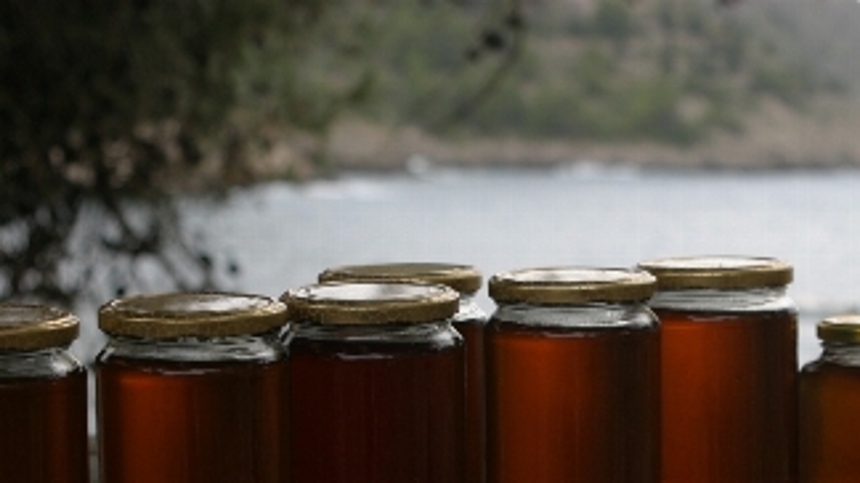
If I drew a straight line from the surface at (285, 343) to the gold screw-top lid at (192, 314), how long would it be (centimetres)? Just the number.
6.5
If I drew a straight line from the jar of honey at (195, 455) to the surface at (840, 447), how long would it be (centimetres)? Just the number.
38.2
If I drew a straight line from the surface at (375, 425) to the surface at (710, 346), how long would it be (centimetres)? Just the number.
20.4
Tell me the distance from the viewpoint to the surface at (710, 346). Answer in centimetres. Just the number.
136.8
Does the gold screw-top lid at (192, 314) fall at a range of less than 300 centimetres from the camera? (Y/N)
Y
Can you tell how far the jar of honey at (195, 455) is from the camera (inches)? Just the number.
47.4
